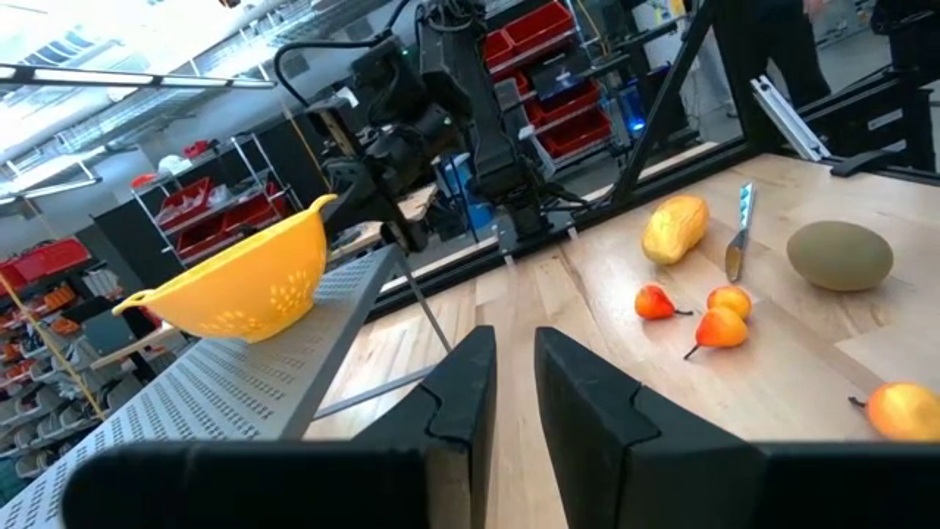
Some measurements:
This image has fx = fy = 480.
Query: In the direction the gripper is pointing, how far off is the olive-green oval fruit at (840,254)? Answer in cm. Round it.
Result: around 23 cm
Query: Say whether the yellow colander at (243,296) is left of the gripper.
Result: yes
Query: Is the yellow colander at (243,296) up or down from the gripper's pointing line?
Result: down
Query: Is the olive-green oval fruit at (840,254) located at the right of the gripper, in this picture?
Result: yes
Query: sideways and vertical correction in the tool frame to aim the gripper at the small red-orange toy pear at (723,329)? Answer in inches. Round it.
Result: 7 in to the right, 4 in down
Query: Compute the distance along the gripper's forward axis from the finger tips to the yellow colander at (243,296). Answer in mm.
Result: around 217 mm
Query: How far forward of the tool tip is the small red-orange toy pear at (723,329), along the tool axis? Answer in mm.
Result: around 225 mm
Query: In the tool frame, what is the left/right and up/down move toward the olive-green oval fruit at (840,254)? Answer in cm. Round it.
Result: 26 cm to the right, 5 cm down
